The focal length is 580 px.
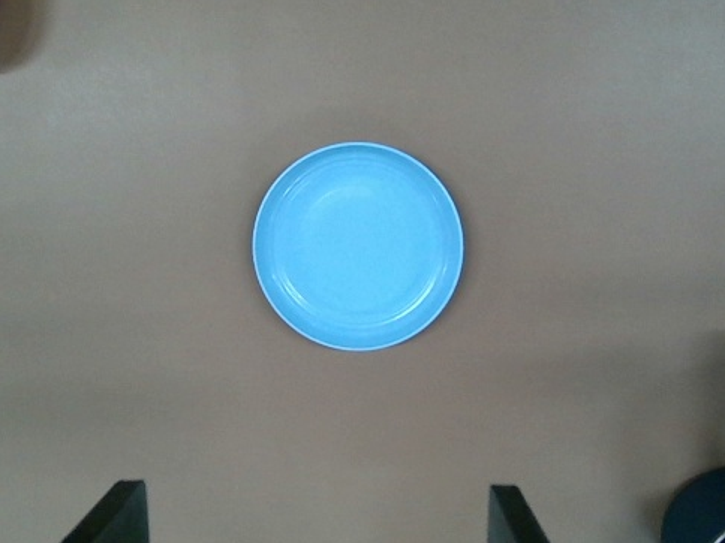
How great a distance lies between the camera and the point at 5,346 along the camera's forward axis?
0.612 meters

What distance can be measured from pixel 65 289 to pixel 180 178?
6.77 inches

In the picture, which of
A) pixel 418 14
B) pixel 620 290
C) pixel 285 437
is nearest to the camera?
pixel 418 14

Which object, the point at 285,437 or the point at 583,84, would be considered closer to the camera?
the point at 583,84

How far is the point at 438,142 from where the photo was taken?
555 millimetres

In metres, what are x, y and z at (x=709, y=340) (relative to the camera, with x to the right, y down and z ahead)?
(0.350, 0.070, 0.580)

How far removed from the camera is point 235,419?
0.617 m

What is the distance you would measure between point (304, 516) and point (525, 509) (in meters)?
0.559

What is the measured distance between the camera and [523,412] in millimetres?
602

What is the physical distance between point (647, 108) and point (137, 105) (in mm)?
483

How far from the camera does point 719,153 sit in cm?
54.6

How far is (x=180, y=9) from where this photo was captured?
21.33 inches

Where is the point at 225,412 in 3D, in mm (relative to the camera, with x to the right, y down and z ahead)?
(-147, 151, 616)

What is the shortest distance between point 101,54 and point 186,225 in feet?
0.584

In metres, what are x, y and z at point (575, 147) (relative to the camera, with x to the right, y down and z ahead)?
(0.202, -0.117, 0.551)

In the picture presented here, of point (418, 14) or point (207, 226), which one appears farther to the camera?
point (207, 226)

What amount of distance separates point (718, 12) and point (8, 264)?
0.726 metres

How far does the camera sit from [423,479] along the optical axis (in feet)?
2.038

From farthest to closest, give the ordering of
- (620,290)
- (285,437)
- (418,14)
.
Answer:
(285,437)
(620,290)
(418,14)

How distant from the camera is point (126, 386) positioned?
61.5cm

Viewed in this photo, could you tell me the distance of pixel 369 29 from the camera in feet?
1.766

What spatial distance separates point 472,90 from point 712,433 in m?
0.433
